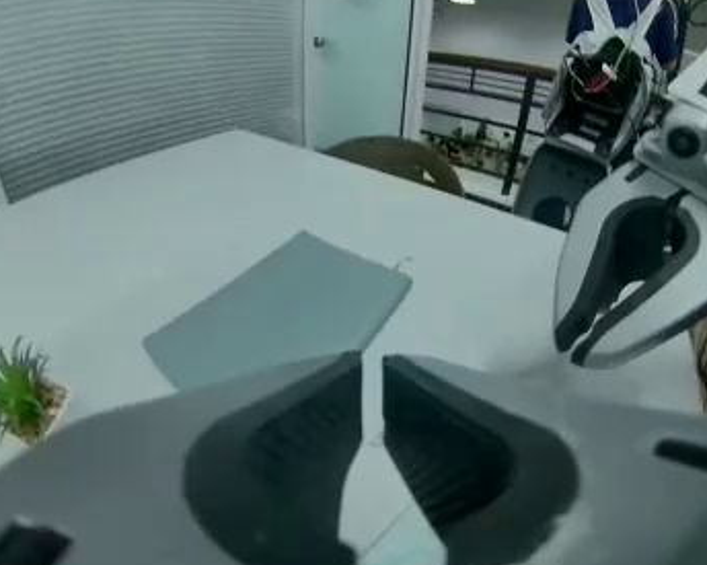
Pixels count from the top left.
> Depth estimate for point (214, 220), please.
0.411 m.
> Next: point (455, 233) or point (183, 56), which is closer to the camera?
Point (455, 233).
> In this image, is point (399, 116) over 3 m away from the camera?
No.
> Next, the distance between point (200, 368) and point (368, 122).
2.071 m.
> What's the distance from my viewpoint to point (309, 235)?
0.375 m.
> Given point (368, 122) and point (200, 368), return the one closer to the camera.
Point (200, 368).
